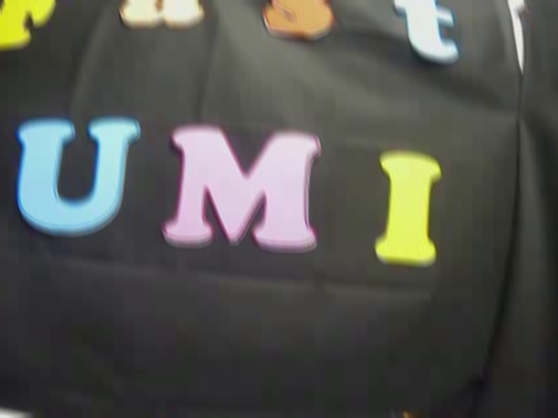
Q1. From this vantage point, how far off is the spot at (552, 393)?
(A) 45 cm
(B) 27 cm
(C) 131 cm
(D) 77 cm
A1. D

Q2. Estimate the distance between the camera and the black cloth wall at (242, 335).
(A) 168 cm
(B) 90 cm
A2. B

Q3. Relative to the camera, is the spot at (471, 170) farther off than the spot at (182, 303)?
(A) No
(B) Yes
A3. B

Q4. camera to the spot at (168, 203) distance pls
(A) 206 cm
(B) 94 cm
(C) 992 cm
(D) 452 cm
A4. B

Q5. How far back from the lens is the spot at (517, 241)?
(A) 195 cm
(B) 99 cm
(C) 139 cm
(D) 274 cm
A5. B

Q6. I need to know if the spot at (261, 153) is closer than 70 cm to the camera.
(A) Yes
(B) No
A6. B

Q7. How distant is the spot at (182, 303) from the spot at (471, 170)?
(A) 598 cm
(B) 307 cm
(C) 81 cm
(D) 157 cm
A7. C

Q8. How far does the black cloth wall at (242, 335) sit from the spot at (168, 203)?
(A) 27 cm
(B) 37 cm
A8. B

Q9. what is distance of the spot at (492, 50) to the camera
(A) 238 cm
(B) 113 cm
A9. B

